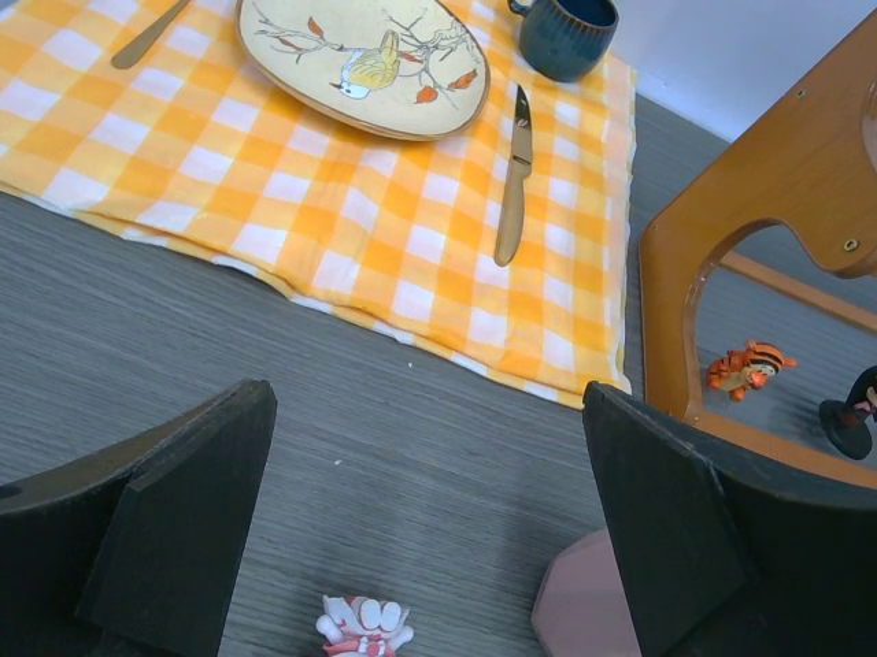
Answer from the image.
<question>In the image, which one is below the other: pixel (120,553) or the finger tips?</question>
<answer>Pixel (120,553).</answer>
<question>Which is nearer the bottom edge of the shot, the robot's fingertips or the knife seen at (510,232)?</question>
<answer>The robot's fingertips.</answer>
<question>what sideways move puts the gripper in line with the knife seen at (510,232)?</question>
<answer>Right: 5.7 cm.</answer>
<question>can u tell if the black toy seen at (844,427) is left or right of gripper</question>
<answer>Right.</answer>
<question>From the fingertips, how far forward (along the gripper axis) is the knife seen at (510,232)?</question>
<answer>22.5 cm.</answer>
